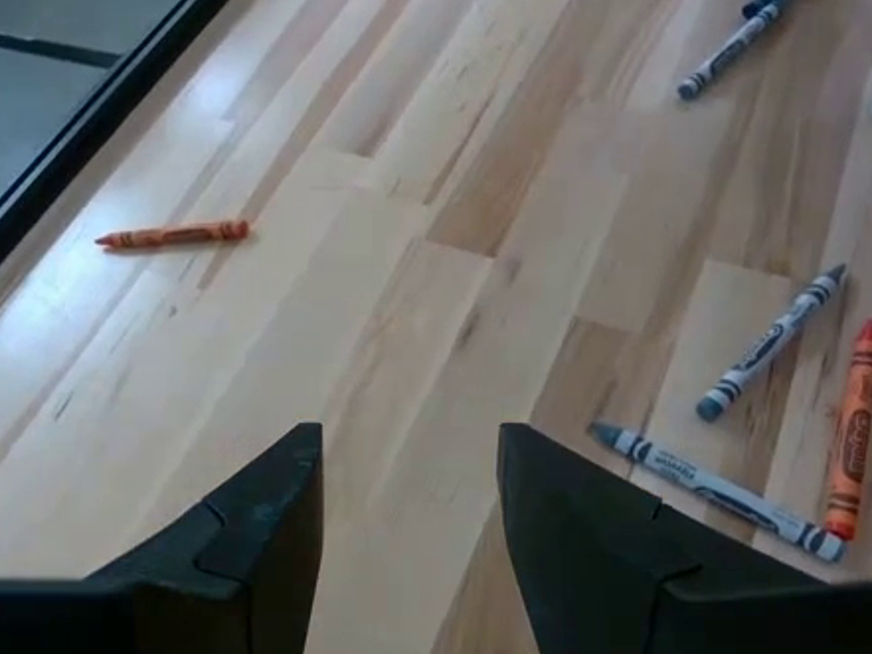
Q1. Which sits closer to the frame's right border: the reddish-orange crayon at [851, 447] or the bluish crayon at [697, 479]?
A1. the reddish-orange crayon

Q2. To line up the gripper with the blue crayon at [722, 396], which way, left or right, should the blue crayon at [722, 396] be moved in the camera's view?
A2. left

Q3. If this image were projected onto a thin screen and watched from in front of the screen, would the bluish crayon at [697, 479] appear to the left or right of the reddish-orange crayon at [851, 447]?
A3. left

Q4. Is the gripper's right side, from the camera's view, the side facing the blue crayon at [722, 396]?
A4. yes

